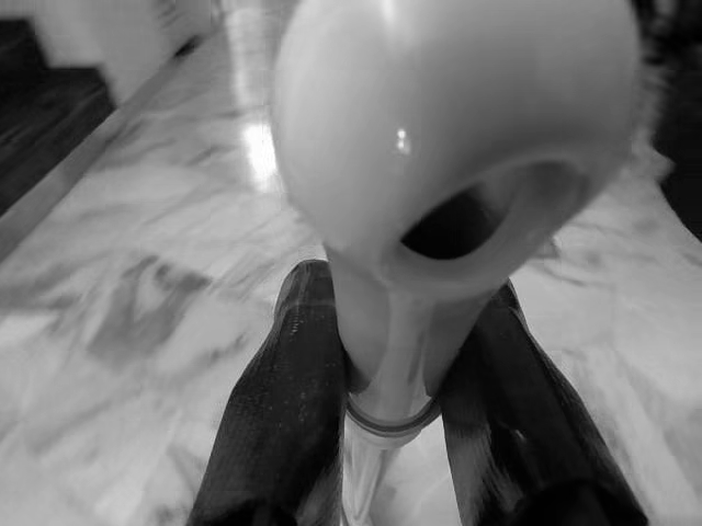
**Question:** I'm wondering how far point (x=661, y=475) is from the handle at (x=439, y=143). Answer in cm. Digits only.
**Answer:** 97.5

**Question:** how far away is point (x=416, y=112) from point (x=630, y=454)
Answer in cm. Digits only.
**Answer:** 96.5

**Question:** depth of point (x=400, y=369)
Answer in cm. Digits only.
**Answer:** 7.0

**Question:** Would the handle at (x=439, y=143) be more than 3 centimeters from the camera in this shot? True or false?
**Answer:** True.

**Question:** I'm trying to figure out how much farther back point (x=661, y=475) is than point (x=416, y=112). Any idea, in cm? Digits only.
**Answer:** 72.8

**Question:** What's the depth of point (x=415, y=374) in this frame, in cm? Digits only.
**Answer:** 7.2

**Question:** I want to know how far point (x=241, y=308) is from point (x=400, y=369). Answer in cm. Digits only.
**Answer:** 102.3

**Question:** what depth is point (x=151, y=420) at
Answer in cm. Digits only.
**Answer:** 86.7

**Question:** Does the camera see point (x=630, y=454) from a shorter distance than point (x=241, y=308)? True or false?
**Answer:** True.

